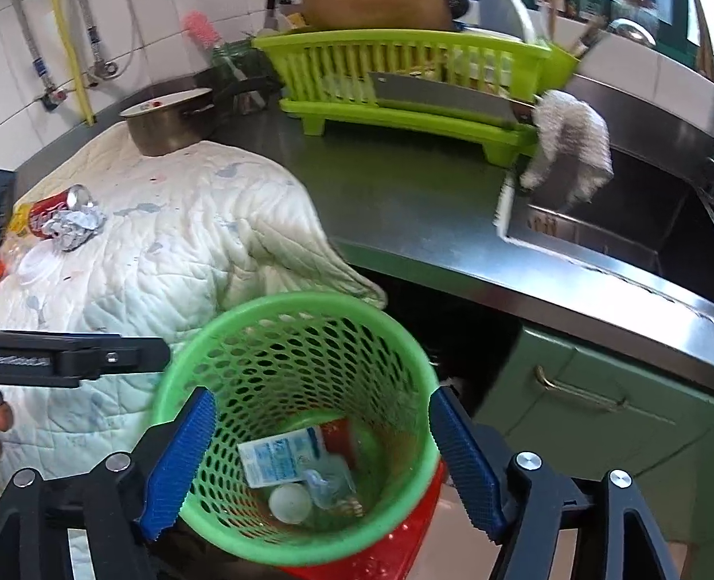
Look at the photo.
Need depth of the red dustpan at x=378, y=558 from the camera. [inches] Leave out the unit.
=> 15.2
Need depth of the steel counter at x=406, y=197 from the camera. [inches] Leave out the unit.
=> 15.4
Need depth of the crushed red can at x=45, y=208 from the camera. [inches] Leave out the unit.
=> 14.4
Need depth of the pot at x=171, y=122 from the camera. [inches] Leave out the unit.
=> 20.2
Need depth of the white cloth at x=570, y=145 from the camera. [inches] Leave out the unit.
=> 12.2
